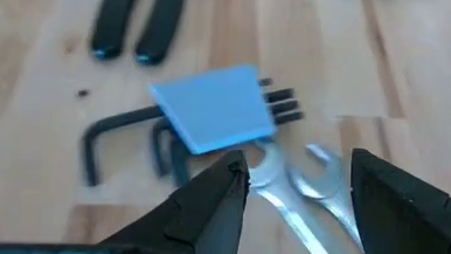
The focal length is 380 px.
To aim the TCP right at the silver wrenches seen at column 331, row 194, is that up or down in the image? Down.
State whether the silver wrenches seen at column 331, row 194 appears left or right of the gripper. Right.
